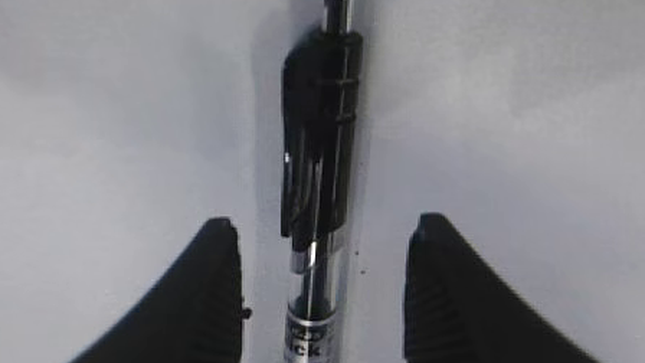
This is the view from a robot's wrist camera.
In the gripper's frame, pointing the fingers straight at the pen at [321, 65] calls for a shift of 0.1cm right and 2.0cm up.
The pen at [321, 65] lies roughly 3.5cm from the fingertips.
